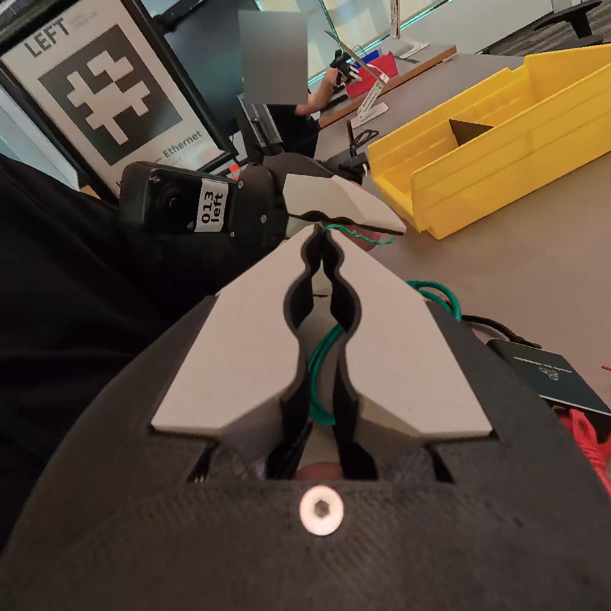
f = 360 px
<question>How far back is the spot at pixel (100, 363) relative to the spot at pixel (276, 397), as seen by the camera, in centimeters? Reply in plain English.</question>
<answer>Approximately 26.1 cm.</answer>
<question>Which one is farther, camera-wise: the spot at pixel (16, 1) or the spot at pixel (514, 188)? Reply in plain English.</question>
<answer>The spot at pixel (16, 1) is the farther one.</answer>
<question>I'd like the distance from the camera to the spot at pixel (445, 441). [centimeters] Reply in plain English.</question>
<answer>The depth is 6.5 cm.</answer>
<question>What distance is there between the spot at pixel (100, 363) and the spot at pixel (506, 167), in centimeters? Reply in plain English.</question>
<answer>That's roughly 46.8 cm.</answer>
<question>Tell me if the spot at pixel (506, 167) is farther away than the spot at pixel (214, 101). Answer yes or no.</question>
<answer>No</answer>
